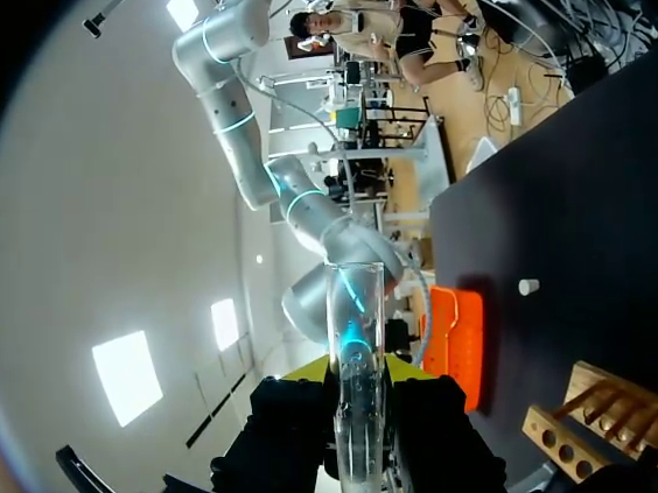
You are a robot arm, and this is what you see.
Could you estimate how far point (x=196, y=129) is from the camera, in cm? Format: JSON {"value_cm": 255.6}
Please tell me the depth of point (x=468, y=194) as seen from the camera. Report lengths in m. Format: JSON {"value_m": 0.438}
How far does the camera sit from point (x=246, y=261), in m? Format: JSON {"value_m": 3.825}
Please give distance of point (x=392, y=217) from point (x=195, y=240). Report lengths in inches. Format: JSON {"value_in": 85.1}
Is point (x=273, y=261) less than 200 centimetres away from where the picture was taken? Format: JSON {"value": false}
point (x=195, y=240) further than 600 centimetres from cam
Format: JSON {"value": false}
